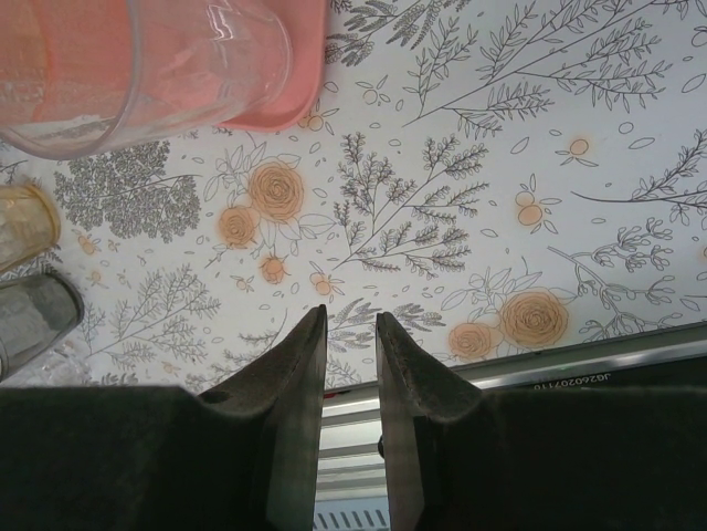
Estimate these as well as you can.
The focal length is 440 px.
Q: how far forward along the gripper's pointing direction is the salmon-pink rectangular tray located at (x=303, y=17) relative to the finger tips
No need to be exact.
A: approx. 7 in
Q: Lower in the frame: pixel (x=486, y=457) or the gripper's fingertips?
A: pixel (x=486, y=457)
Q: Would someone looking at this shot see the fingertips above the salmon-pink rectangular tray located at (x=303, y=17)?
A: no
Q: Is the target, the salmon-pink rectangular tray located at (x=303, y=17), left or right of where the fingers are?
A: left
